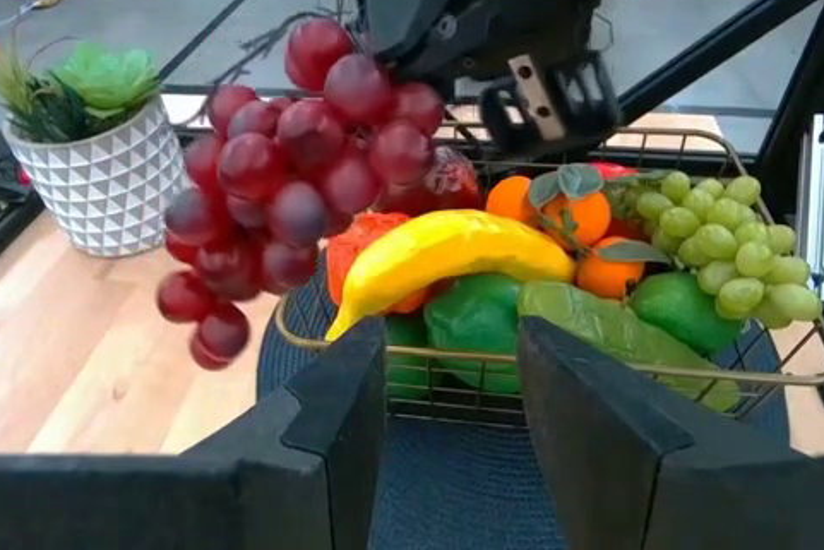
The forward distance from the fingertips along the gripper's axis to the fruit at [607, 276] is 8.4 inches.
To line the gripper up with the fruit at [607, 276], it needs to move 4.6 inches right.
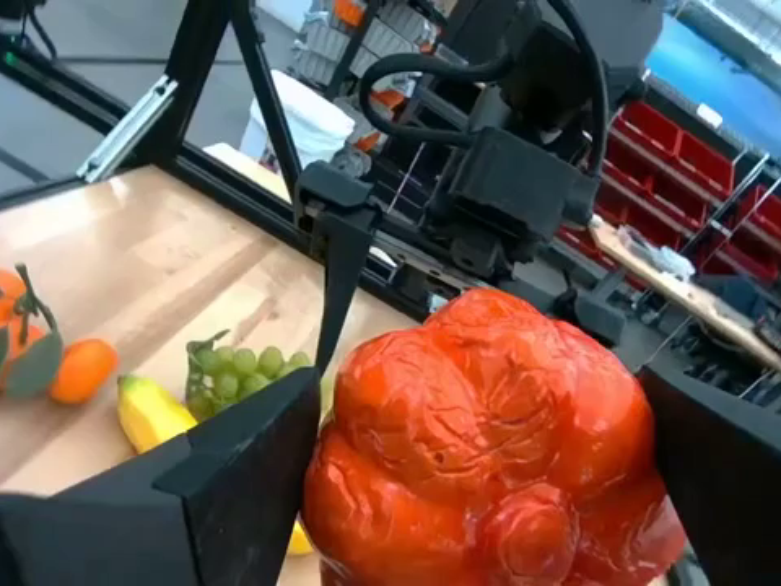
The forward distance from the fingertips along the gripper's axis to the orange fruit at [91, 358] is 7.9 inches.
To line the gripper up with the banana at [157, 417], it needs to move 7.2 inches left.
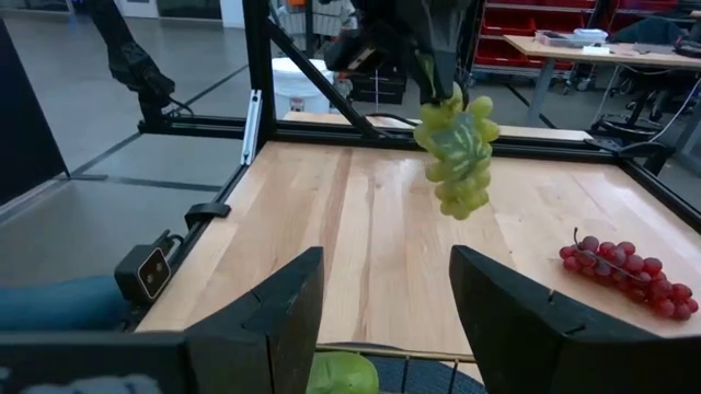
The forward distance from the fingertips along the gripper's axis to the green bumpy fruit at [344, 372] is 1.5 inches.
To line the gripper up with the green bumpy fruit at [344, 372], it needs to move 0.6 inches left.
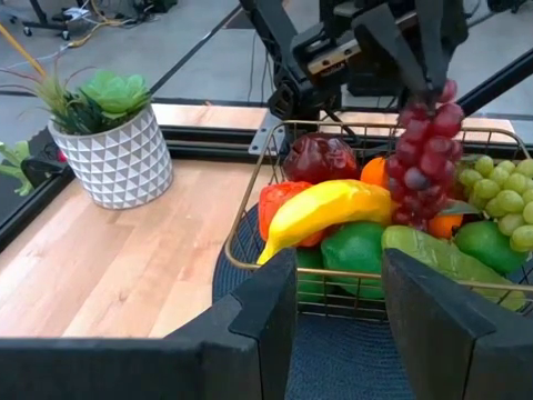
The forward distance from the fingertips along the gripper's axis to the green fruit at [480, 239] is 7.6 inches.
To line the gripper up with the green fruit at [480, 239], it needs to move 5.8 inches right.
